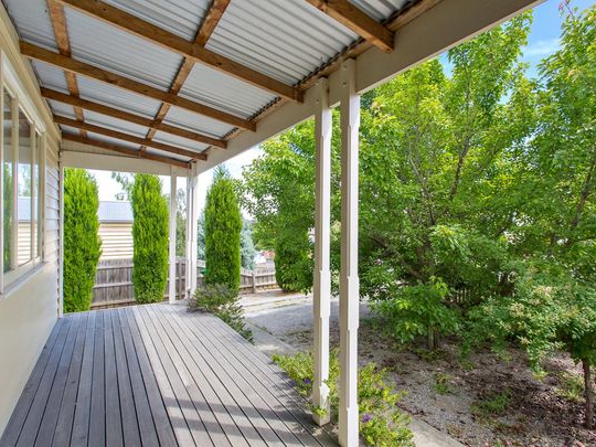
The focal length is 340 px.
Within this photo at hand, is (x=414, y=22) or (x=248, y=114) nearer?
(x=414, y=22)

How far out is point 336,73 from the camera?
95.4 inches

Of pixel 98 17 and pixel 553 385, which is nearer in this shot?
pixel 98 17

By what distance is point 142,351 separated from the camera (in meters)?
3.80

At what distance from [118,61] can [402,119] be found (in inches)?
149

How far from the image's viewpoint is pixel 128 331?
451cm

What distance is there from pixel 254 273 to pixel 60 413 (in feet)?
26.8

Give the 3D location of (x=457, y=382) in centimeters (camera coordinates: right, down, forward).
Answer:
(210, 209, 447)

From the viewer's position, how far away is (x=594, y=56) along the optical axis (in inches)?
136

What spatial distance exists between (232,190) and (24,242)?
5398mm

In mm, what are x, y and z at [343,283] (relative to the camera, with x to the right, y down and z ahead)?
(306, 397, 2275)

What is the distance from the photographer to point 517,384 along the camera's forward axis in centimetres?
441

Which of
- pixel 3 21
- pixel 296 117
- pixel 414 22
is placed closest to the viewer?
pixel 414 22

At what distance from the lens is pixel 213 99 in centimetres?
346

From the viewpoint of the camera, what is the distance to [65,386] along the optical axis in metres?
2.93

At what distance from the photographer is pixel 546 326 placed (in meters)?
3.37

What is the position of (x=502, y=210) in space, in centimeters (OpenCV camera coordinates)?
(272, -18, 452)

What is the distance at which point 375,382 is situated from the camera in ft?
8.75

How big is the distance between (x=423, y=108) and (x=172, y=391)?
452cm

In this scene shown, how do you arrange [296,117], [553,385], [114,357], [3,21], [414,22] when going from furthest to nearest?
[553,385] > [114,357] > [296,117] > [3,21] > [414,22]

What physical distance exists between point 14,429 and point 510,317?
459cm

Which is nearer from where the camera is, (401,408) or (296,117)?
(296,117)

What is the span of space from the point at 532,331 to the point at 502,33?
3767 millimetres
